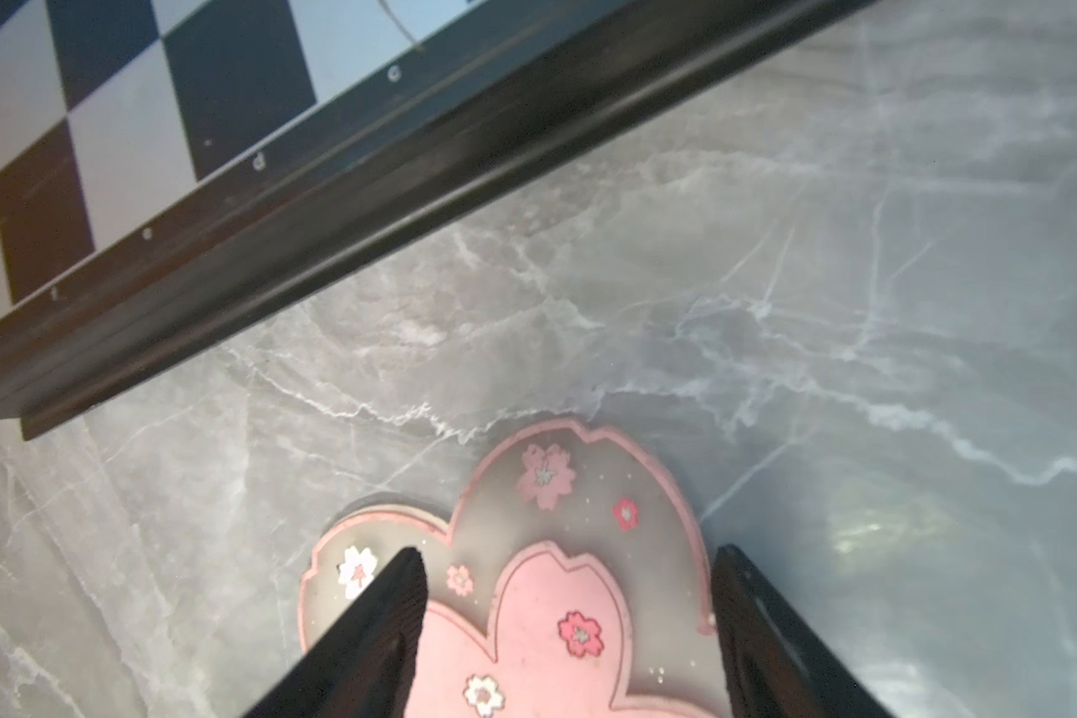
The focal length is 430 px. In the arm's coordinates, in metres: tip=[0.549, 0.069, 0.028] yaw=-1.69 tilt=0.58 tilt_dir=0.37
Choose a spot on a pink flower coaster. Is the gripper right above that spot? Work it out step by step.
Pink flower coaster: at (566, 560)
Where the gripper would land: (576, 543)
Offset right in the image ≈ -0.003 m
Offset up in the image ≈ -0.003 m
Image right, in the arm's axes = (cos(yaw), sin(yaw)) = (cos(-1.69), sin(-1.69)) = (-0.119, -0.993)
Image up, in the arm's axes = (-sin(yaw), cos(yaw)) = (0.993, -0.119)
Move = offset right · image right + offset up · image up = -0.003 · (-0.119, -0.993) + (-0.003) · (0.993, -0.119) = (-0.003, 0.003) m
Target = tip + move = (0.549, 0.069) + (-0.003, 0.003) = (0.546, 0.072) m
Distance to move = √((-0.003)² + 0.003²) = 0.004 m
Lined up (within 0.02 m)? 0.004 < 0.02, so yes
